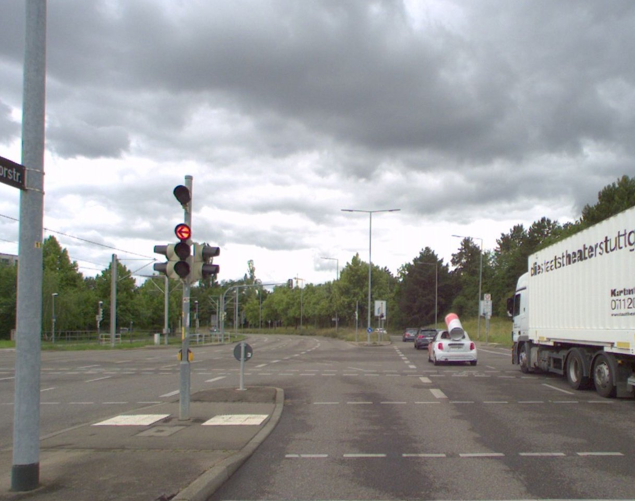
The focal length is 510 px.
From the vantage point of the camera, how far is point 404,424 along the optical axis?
290 inches

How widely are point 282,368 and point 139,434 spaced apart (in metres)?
11.8

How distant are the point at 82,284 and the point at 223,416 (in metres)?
66.5

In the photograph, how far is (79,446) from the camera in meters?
6.56

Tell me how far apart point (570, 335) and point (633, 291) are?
314 cm

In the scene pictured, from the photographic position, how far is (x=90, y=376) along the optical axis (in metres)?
17.2

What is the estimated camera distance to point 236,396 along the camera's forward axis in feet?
34.7

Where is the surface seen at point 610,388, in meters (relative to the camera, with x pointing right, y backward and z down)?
(6.08, -9.59, 2.79)

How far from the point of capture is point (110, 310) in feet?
235

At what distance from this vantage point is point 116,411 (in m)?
9.49

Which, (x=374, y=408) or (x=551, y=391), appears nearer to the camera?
(x=374, y=408)

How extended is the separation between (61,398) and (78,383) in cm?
351

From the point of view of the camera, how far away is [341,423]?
7.73 meters

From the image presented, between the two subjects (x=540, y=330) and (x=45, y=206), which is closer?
(x=45, y=206)

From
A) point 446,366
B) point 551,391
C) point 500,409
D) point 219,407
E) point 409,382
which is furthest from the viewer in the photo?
point 446,366

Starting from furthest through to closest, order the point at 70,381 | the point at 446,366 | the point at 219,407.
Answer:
the point at 446,366
the point at 70,381
the point at 219,407

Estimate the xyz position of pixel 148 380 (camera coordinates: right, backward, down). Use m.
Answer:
(-4.88, -15.21, 3.81)

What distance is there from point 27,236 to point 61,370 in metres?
17.7

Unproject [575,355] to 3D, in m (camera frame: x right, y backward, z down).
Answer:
(6.08, -11.09, 2.41)

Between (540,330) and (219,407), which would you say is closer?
(219,407)

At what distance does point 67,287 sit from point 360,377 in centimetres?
4844

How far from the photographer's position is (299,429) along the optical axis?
735 centimetres

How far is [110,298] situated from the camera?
71388 mm
